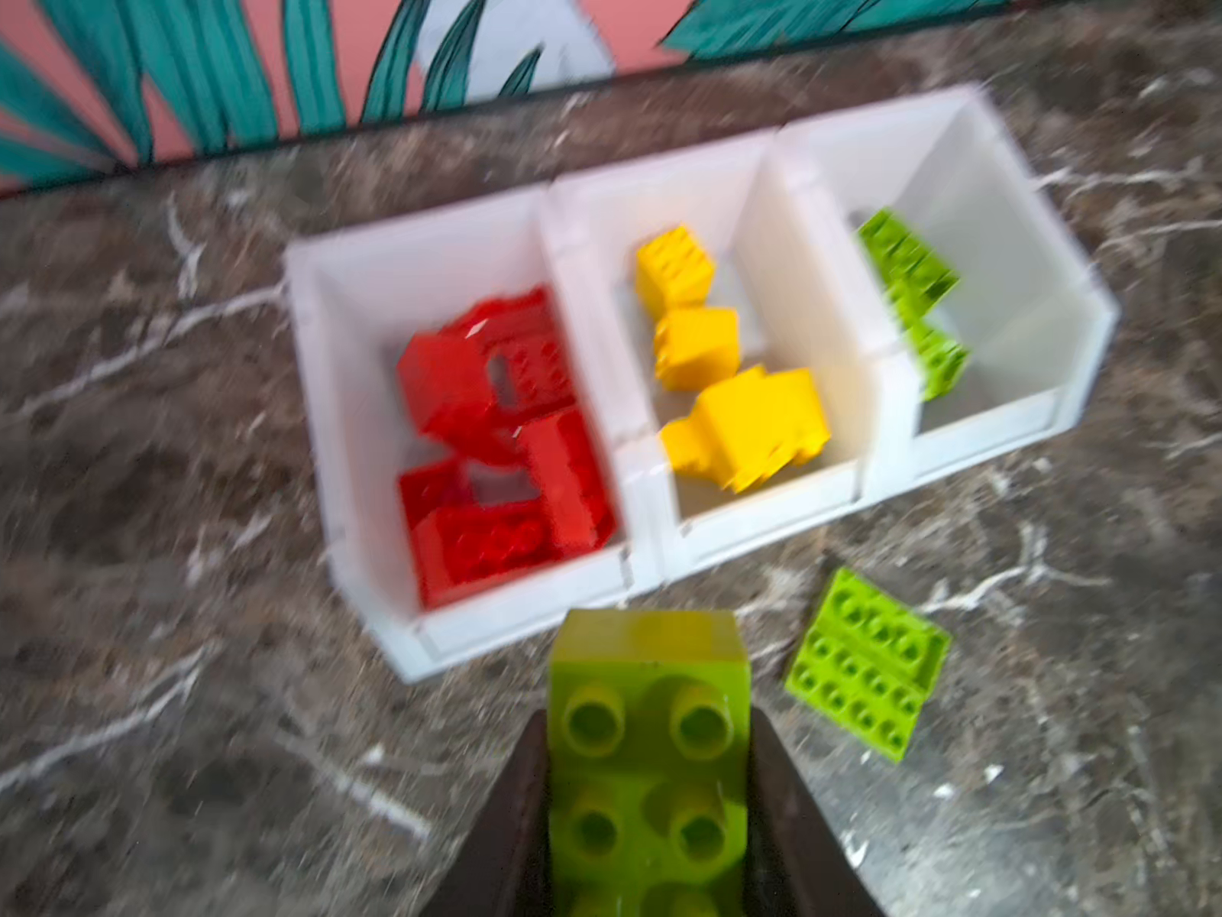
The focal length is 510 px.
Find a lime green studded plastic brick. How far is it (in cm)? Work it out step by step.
Location: (649, 673)
Endpoints: (550, 763), (746, 763)
Size in the image = 746 - 550 = 196 px
Actual size ≈ 3.0 cm
Depth = focal length × actual size / size in the image = 510 × 3.0 / 196 = 7.8 cm
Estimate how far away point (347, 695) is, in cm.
24.8
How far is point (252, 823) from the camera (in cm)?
23.1
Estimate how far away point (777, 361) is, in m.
0.310
